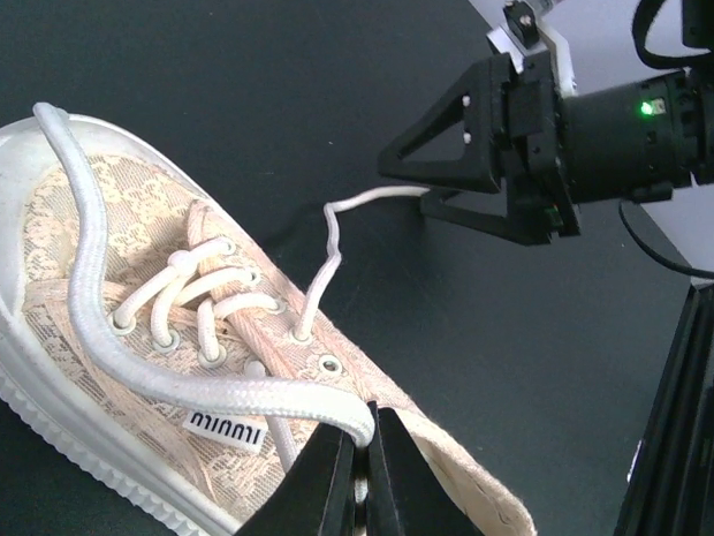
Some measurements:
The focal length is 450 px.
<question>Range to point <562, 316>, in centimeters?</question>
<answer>35.3 cm.</answer>
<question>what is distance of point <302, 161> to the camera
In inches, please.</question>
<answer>11.3 in.</answer>
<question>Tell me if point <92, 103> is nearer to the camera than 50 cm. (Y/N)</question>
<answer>Y.</answer>
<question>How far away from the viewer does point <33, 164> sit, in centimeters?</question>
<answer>15.1 cm.</answer>
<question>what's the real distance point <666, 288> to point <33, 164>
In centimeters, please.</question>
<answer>54.8 cm.</answer>
